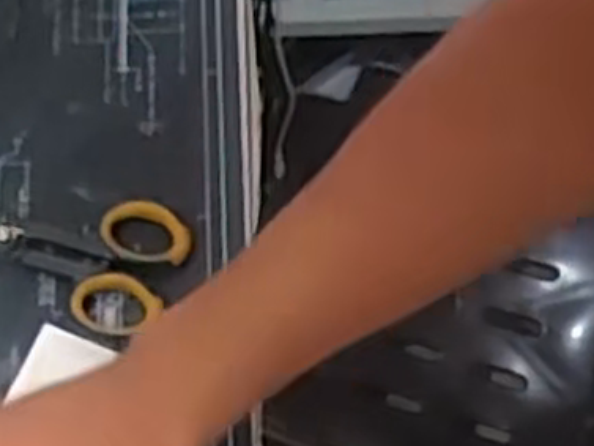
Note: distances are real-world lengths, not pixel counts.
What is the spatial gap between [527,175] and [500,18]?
0.188 feet

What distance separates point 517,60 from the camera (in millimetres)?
373

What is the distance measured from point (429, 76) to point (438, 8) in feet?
2.74

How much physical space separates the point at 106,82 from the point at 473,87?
0.28 m

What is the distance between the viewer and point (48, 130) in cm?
59.5

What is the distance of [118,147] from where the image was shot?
23.41 inches

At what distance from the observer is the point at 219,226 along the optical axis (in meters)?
0.58

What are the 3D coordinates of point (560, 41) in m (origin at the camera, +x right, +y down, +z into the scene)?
(0.081, -0.055, 0.367)

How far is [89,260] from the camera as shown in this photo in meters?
0.55

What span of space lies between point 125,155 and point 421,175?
0.23m

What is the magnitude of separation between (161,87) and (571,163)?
27.3 centimetres

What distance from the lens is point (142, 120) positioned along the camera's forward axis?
0.60 meters

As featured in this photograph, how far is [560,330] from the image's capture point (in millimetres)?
948

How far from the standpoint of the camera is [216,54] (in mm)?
621

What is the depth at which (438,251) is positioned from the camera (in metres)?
0.42

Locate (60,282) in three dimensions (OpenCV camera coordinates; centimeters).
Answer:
(-11.3, 2.9, 55.2)

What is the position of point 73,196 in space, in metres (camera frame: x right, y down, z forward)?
(-0.112, -0.013, 0.582)
